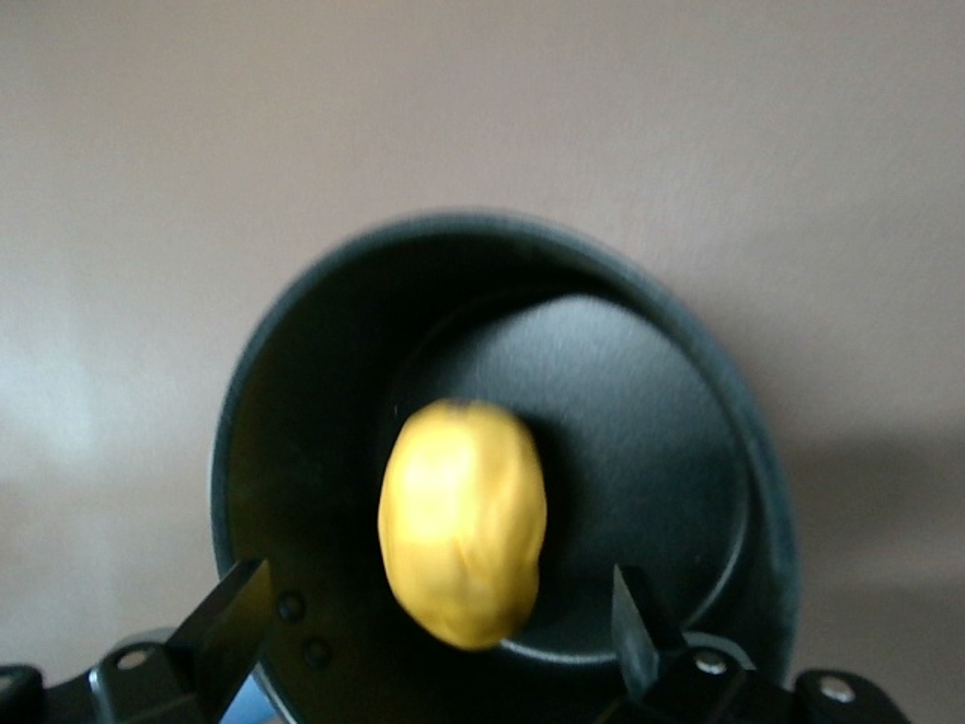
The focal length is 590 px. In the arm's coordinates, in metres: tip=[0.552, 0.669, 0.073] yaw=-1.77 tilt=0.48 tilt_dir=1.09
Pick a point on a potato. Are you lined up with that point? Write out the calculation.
Potato: pixel (462, 521)
Where the gripper would land: (480, 555)
Error right in the image ≈ -0.005 m
Error up in the image ≈ 0.010 m
Image right, in the arm's axes = (cos(yaw), sin(yaw)) = (cos(-1.77), sin(-1.77)) = (-0.198, -0.980)
Image up, in the arm's axes = (-sin(yaw), cos(yaw)) = (0.980, -0.198)
Move = error right × image right + error up × image up = -0.005 × (-0.198, -0.980) + 0.010 × (0.980, -0.198) = (0.011, 0.003) m
Target = tip + move = (0.552, 0.669) + (0.011, 0.003) = (0.563, 0.672) m
Length of the move = √(0.011² + 0.003²) = 0.011 m
Lined up (within 0.02 m)? 0.011 < 0.02, so yes
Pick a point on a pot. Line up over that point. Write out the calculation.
Pot: pixel (302, 439)
Where the gripper would land: (480, 555)
Error right in the image ≈ -0.080 m
Error up in the image ≈ 0.032 m
Image right, in the arm's axes = (cos(yaw), sin(yaw)) = (cos(-1.77), sin(-1.77)) = (-0.198, -0.980)
Image up, in the arm's axes = (-sin(yaw), cos(yaw)) = (0.980, -0.198)
Move = error right × image right + error up × image up = -0.080 × (-0.198, -0.980) + 0.032 × (0.980, -0.198) = (0.047, 0.072) m
Target = tip + move = (0.552, 0.669) + (0.047, 0.072) = (0.599, 0.741) m
Length of the move = √(0.047² + 0.072²) = 0.086 m
Already lined up (within 0.02 m)? 0.086 ≥ 0.02, so no
